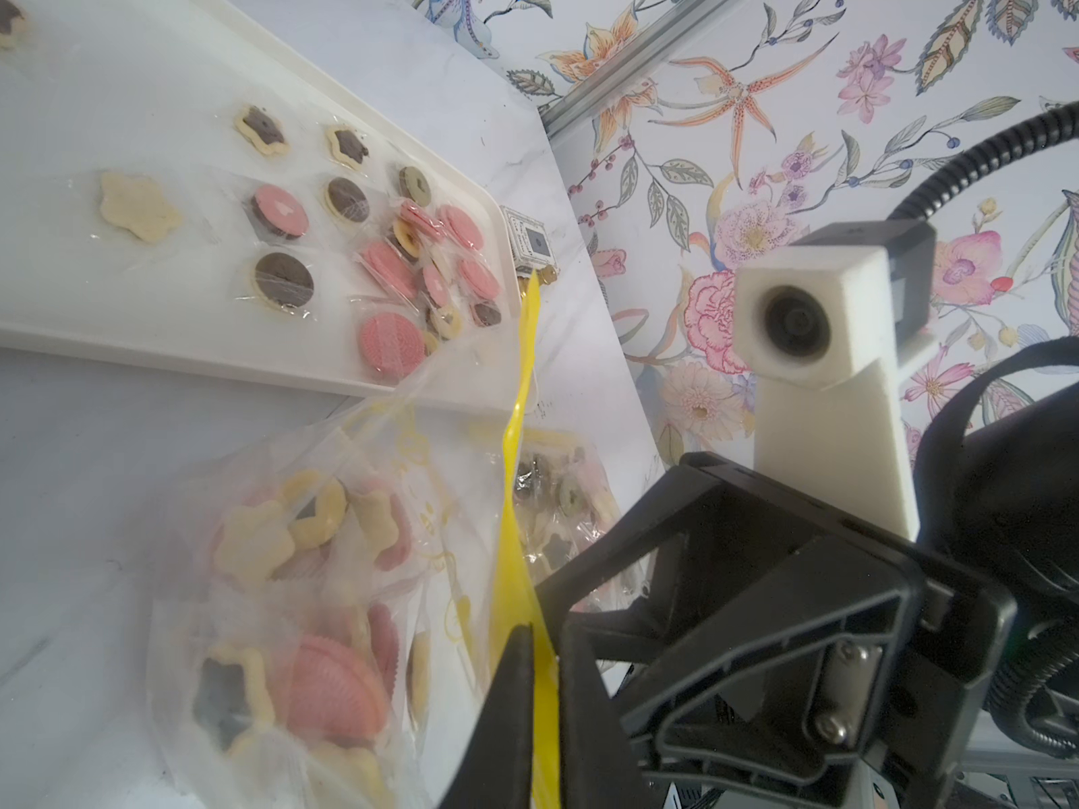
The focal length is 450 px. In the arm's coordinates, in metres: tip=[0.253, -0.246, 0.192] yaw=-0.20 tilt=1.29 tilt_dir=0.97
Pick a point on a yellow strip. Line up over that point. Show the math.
Yellow strip: at (517, 611)
Where the gripper would land: (550, 651)
Gap right in the image ~ -0.006 m
Gap up in the image ~ 0.007 m
Image right, in the arm's axes = (cos(yaw), sin(yaw)) = (cos(-0.20), sin(-0.20)) = (0.980, -0.199)
Image up, in the arm's axes = (-sin(yaw), cos(yaw)) = (0.199, 0.980)
Move = gap right * image right + gap up * image up = -0.006 * (0.980, -0.199) + 0.007 * (0.199, 0.980) = (-0.004, 0.008) m
New position = tip + move = (0.253, -0.246) + (-0.004, 0.008) = (0.249, -0.238) m
Length of the move = sqrt((-0.004)**2 + 0.008**2) = 0.009 m
Lined up before moving (within 0.02 m)? 0.009 < 0.02, so yes
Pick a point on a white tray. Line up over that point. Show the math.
White tray: at (121, 88)
Where the gripper would land: (550, 651)
Gap right in the image ~ -0.131 m
Gap up in the image ~ 0.234 m
Image right, in the arm's axes = (cos(yaw), sin(yaw)) = (cos(-0.20), sin(-0.20)) = (0.980, -0.199)
Image up, in the arm's axes = (-sin(yaw), cos(yaw)) = (0.199, 0.980)
Move = gap right * image right + gap up * image up = -0.131 * (0.980, -0.199) + 0.234 * (0.199, 0.980) = (-0.082, 0.255) m
New position = tip + move = (0.253, -0.246) + (-0.082, 0.255) = (0.171, 0.009) m
Length of the move = sqrt((-0.082)**2 + 0.255**2) = 0.268 m
Lined up before moving (within 0.02 m)? 0.268 >= 0.02, so no
